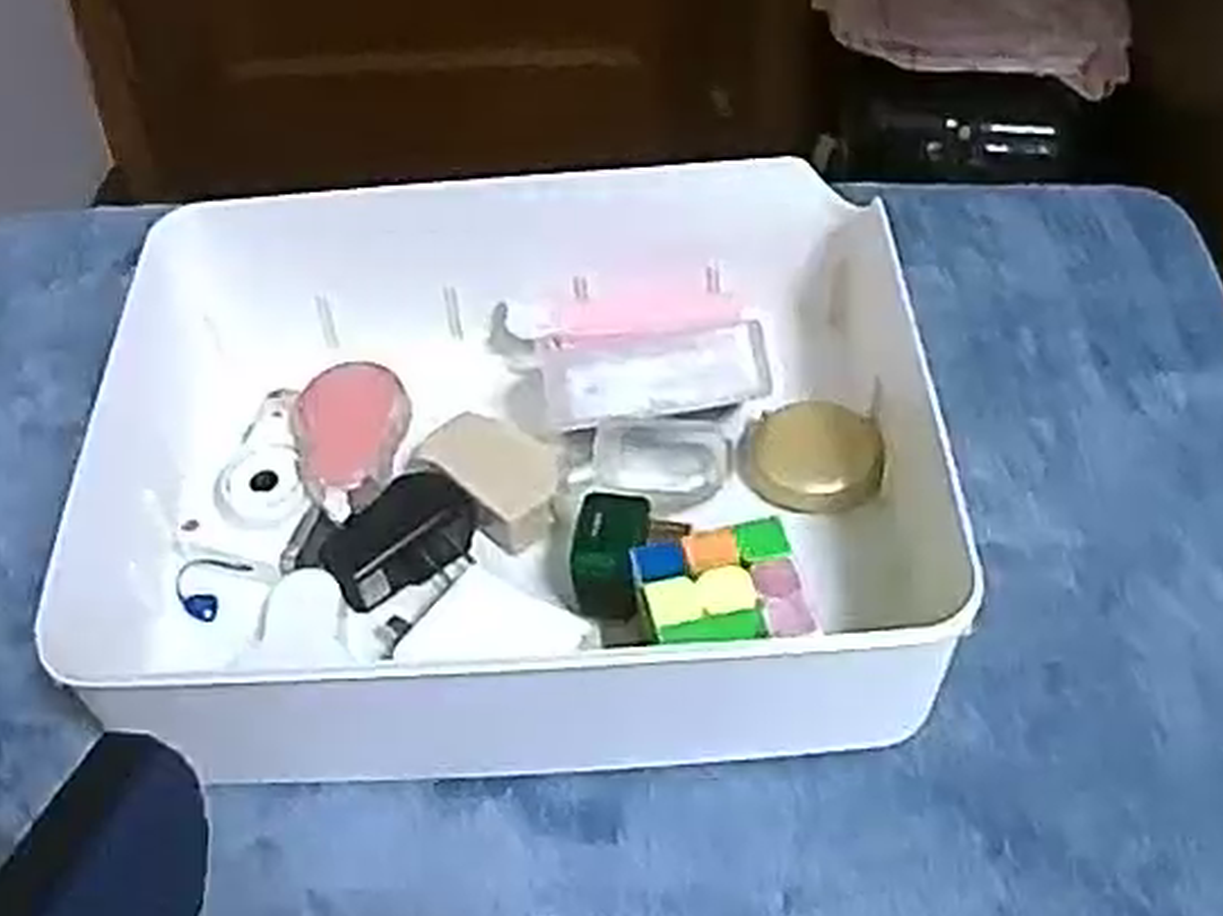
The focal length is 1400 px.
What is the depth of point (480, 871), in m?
0.439
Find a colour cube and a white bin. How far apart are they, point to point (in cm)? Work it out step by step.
Colour cube: pixel (713, 589), depth ~ 46.0 cm
White bin: pixel (261, 292), depth ~ 59.1 cm
Difference across the image ~ 22.7 cm
Depth difference = 59.1 - 46.0 = 13.1 cm
Straight-line distance = sqrt(difference across the image**2 + depth difference**2) = sqrt(22.7**2 + 13.1**2) = 26.2 cm
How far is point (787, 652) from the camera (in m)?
0.411
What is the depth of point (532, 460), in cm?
54.3
